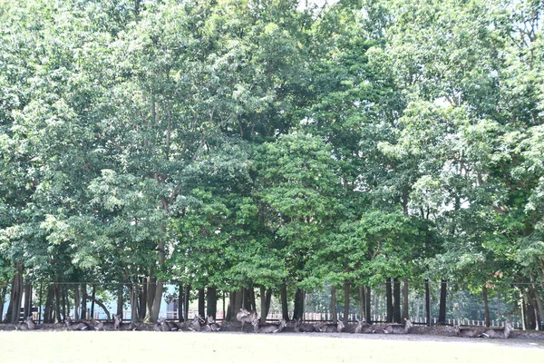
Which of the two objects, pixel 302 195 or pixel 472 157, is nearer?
pixel 472 157

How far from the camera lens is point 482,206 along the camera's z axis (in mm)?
19484

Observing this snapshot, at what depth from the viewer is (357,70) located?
25.0 meters

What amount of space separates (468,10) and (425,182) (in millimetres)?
7271

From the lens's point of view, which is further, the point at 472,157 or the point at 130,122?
the point at 130,122

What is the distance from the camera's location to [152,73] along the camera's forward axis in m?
21.6

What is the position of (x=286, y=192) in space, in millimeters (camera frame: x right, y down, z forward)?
(601, 485, 22031)

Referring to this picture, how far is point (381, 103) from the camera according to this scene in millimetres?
24125

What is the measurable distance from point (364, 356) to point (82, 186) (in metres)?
14.9

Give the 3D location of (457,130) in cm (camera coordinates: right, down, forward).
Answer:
(700, -193, 1944)

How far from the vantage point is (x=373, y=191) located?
22859mm

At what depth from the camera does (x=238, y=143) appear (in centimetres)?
2377

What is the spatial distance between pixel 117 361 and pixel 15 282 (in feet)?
60.6

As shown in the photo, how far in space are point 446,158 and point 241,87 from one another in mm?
8703

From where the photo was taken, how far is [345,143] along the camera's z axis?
25.7 m

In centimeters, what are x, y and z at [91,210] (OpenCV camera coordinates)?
(-772, 122, 2197)

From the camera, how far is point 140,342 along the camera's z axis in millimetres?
13828

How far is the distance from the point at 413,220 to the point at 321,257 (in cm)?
459

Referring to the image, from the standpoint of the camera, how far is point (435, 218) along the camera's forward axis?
77.5 ft

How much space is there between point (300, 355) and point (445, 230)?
1248 centimetres
